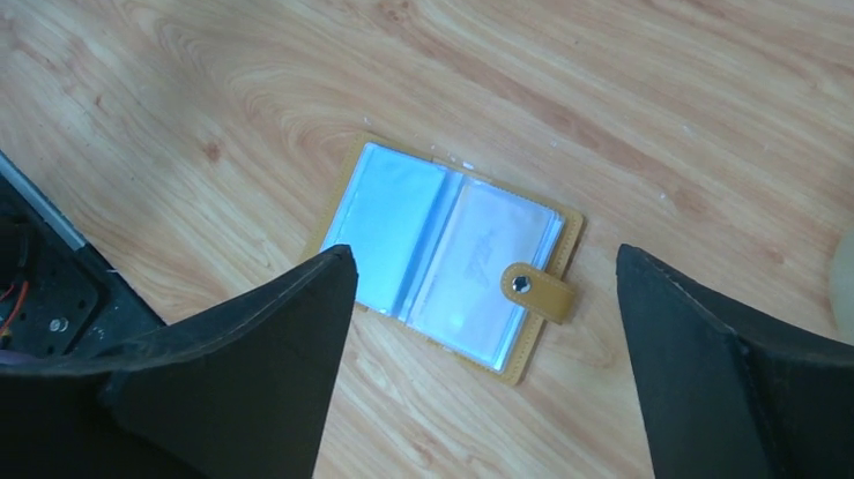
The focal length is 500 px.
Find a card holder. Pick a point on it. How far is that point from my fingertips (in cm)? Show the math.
Where the fingertips would meet: pixel (465, 259), depth ≈ 14.9 cm
Card holder: pixel (460, 242), depth ≈ 28.9 cm
Ahead = object depth − fingertip depth = 28.9 − 14.9 = 14.0 cm
Right of the fingertips ≈ -0.8 cm
Down from the fingertips ≈ 0.7 cm
Distance = √(ahead² + right² + down²) = √(14.0² + (-0.8)² + 0.7²) = 14.0 cm
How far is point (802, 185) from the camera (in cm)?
25.7
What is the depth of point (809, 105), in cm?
26.2
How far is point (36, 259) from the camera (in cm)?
37.4
